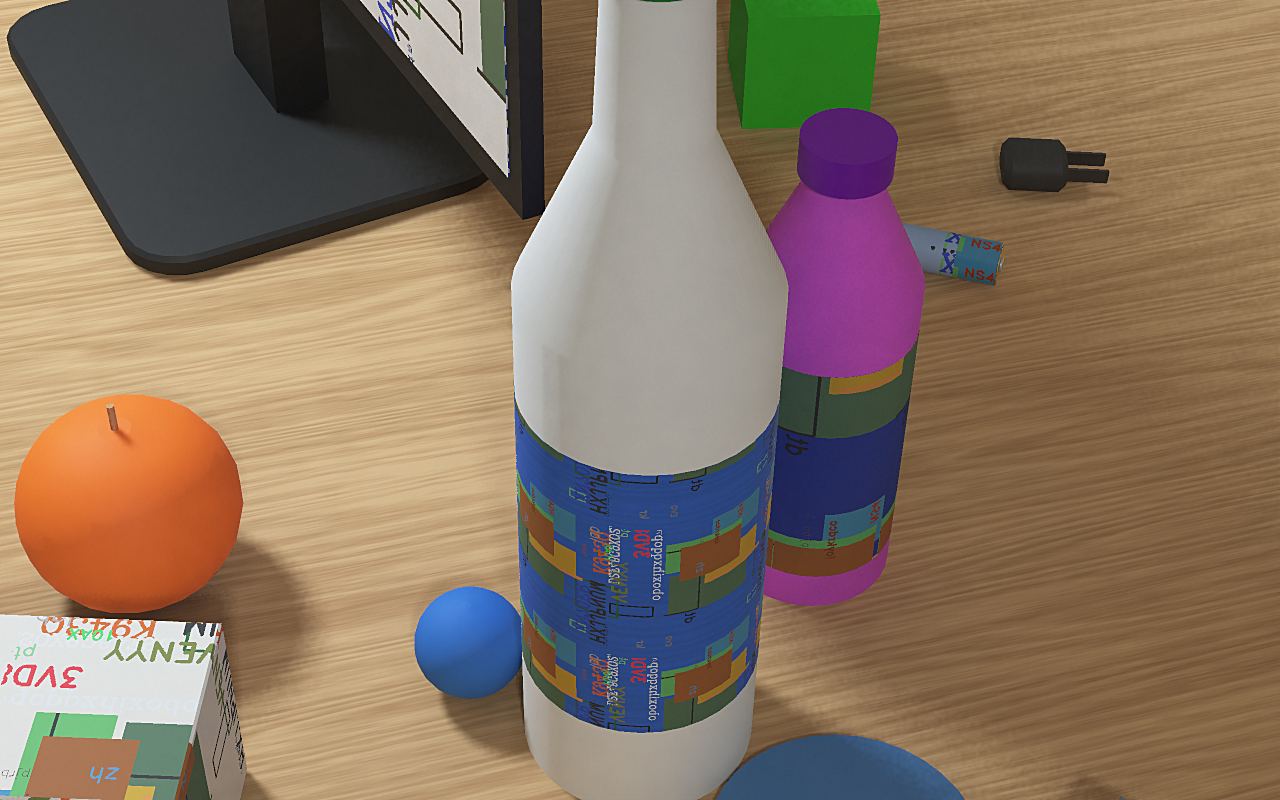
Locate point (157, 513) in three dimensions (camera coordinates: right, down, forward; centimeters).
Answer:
(-15.8, 3.7, 68.3)

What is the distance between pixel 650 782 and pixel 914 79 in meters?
0.444

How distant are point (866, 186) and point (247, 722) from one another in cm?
26.9

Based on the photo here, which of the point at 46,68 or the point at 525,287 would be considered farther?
the point at 46,68

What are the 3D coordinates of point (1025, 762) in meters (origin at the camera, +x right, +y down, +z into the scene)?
(0.127, 0.119, 0.685)

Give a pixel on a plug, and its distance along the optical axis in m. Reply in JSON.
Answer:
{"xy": [1046, 165], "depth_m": 0.909}

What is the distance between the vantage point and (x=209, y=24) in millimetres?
991

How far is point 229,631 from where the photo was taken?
721mm

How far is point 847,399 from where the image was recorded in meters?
0.669

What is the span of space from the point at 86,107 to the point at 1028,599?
0.479 m

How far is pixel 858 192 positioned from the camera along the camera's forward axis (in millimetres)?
632

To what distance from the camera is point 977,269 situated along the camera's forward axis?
2.822ft

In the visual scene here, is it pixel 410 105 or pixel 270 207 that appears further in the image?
pixel 410 105

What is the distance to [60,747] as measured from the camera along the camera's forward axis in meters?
0.592

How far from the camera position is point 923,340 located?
2.766 feet

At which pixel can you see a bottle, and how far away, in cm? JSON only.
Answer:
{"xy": [841, 361], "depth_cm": 65.8}

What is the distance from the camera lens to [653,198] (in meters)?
0.527

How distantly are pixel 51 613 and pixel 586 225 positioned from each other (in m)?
0.294

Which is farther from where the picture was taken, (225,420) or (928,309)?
(928,309)
